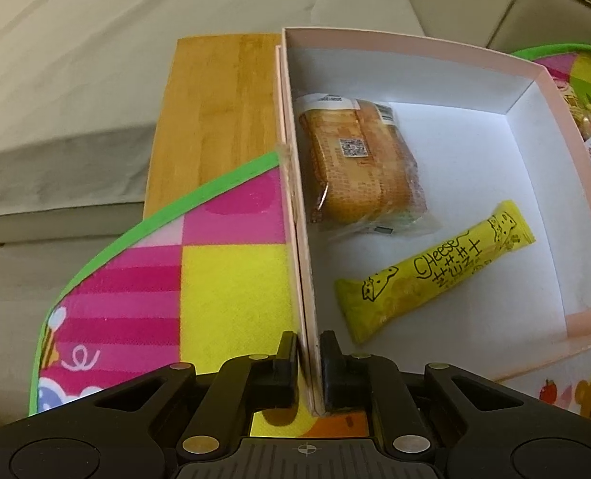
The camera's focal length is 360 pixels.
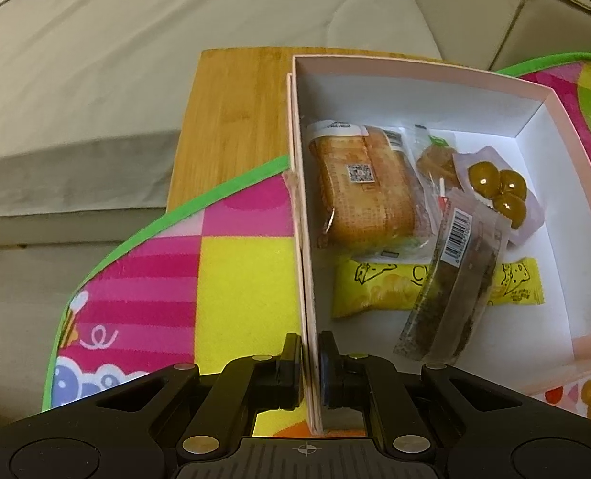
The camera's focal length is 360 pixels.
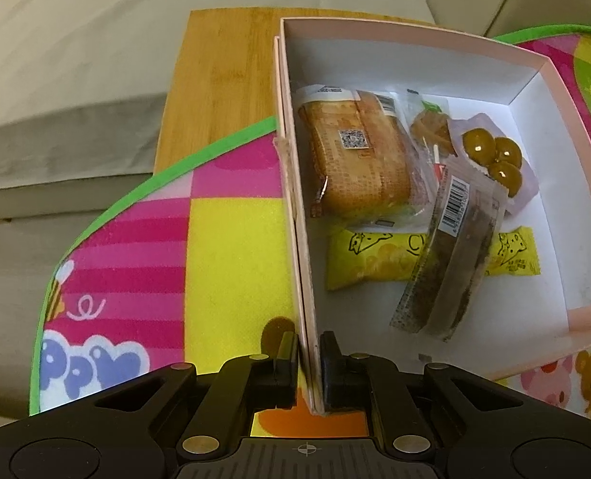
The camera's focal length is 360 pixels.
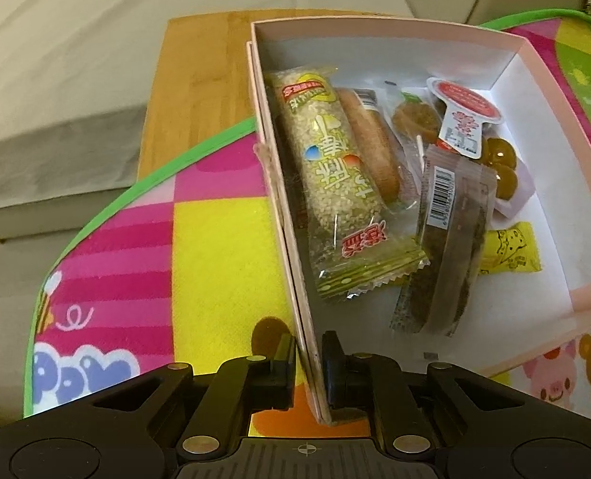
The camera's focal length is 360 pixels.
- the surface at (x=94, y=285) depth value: 192 mm
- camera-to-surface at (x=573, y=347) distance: 181 mm
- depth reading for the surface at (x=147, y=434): 59 mm
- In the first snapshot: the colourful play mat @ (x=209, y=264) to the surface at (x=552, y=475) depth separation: 167 mm
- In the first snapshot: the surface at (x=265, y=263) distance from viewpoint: 209 mm
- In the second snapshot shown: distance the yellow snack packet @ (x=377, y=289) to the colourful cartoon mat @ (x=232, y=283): 84 mm
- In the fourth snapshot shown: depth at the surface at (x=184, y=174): 217 mm
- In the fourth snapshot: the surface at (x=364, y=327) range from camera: 176 mm
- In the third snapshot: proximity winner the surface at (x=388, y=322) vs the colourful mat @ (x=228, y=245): The surface at (x=388, y=322)
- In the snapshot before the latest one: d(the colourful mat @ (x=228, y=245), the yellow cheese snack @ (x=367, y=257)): 80 mm
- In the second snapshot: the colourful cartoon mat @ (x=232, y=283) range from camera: 208 mm
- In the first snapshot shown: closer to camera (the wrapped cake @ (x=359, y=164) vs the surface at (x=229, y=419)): The surface at (x=229, y=419)
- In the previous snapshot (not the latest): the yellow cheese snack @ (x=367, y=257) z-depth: 187 mm
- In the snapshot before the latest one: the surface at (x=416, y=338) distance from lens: 176 mm
